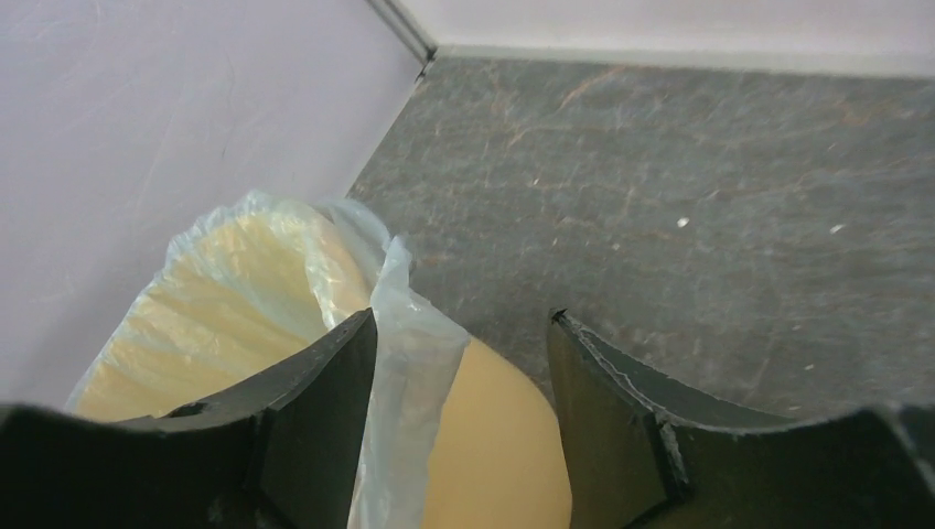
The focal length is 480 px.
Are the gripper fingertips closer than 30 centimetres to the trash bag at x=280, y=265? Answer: yes
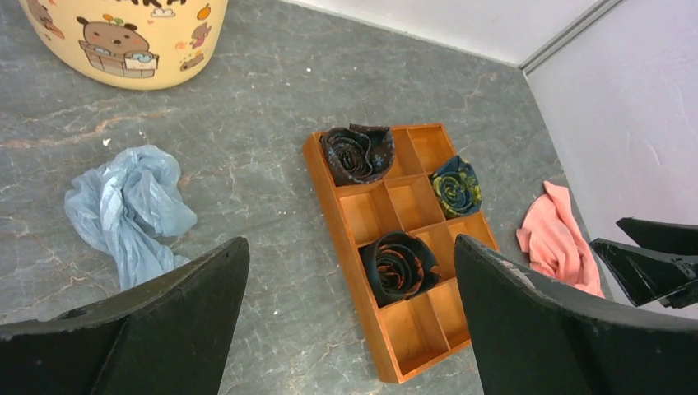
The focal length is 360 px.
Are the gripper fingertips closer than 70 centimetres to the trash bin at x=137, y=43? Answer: yes
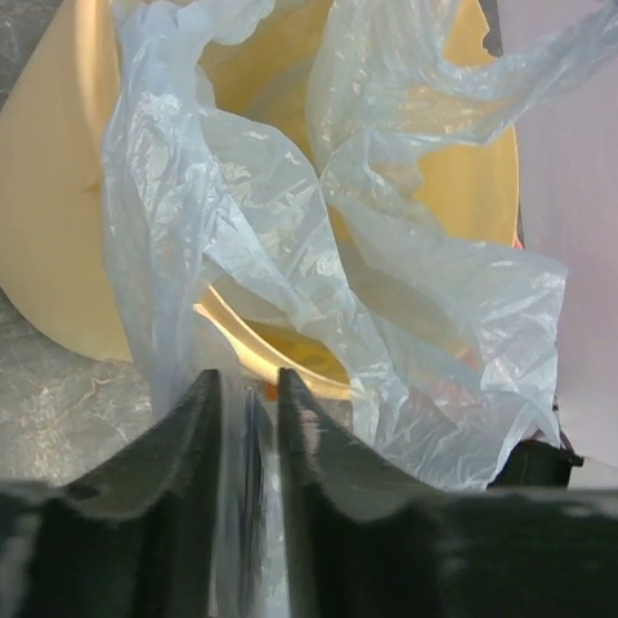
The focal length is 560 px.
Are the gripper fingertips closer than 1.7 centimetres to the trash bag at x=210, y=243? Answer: no
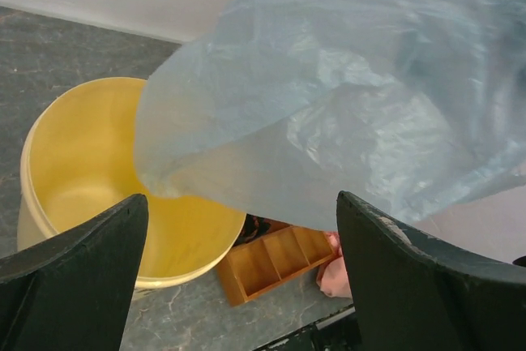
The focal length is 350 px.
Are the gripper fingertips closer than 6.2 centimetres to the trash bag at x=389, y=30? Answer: no
